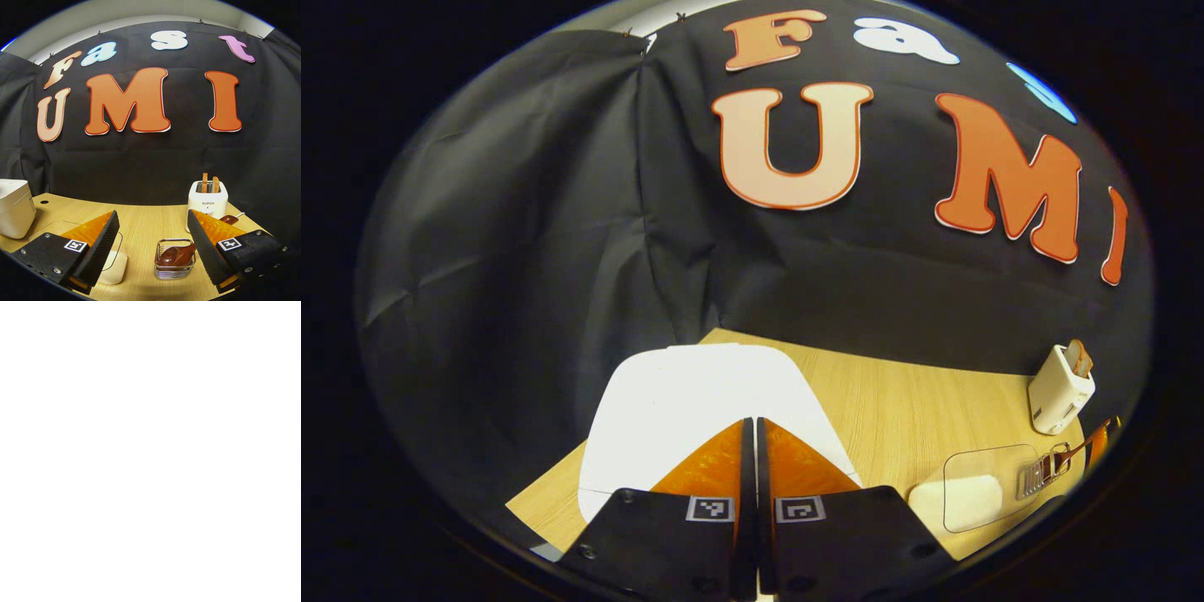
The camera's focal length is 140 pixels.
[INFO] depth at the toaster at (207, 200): 30.0 cm
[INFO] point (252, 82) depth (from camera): 40.1 cm
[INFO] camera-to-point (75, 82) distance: 50.4 cm
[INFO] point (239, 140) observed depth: 45.0 cm
